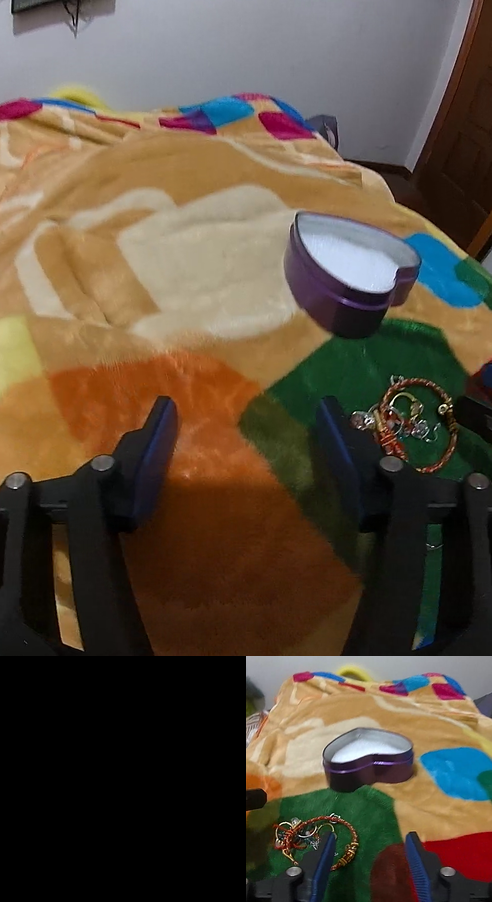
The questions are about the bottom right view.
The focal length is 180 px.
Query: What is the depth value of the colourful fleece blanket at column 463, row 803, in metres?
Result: 0.158
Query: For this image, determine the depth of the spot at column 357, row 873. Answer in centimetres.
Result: 12.2
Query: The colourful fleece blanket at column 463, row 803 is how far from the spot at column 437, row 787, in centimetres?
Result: 3.4
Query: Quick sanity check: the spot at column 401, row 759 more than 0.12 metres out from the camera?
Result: Yep
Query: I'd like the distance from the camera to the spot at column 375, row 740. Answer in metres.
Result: 0.241
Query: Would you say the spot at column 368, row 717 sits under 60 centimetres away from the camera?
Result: Yep
